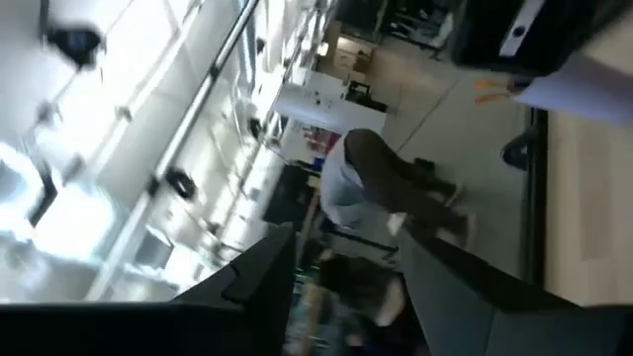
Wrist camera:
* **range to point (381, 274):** 213.3cm
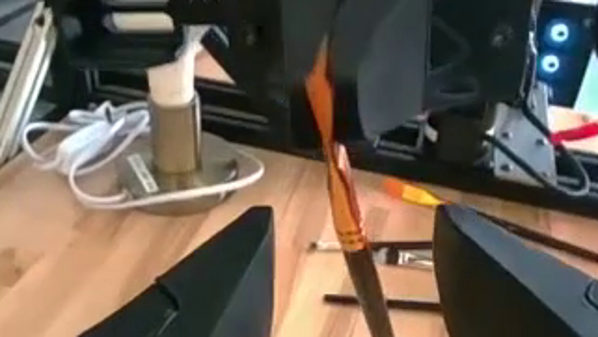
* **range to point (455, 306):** 9.7cm
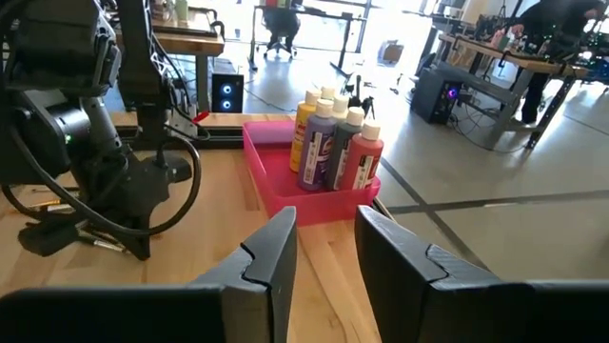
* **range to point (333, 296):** 38.9cm
